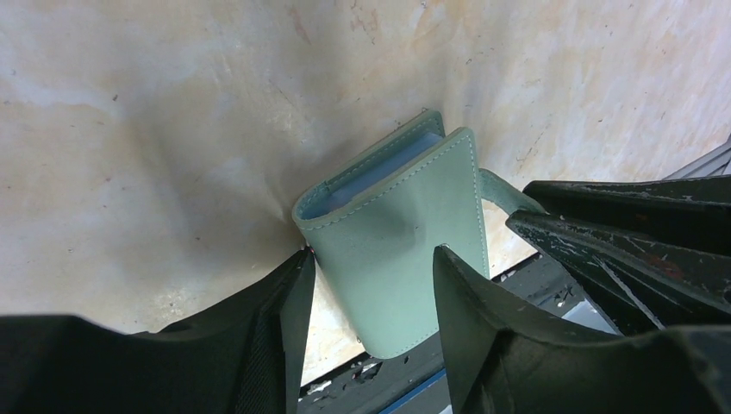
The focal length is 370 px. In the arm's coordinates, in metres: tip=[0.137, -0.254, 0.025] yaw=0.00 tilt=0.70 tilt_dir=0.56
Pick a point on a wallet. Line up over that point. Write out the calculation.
Wallet: pixel (394, 207)
Going straight down, the gripper lands at: (371, 255)
Offset right in the picture ≈ 0.006 m
Offset up in the picture ≈ 0.023 m
Picture right, in the arm's axes = (cos(yaw), sin(yaw)) = (cos(0.00), sin(0.00)) = (1.000, 0.000)
Picture up, in the arm's axes = (-sin(yaw), cos(yaw)) = (0.000, 1.000)
Move = offset right × picture right + offset up × picture up = 0.006 × (1.000, 0.000) + 0.023 × (0.000, 1.000) = (0.006, 0.023) m
Goal = tip + move = (0.137, -0.254) + (0.006, 0.023) = (0.143, -0.231) m
Length of the move = √(0.006² + 0.023²) = 0.024 m
Lined up to begin with (within 0.02 m)? 0.024 ≥ 0.02, so no
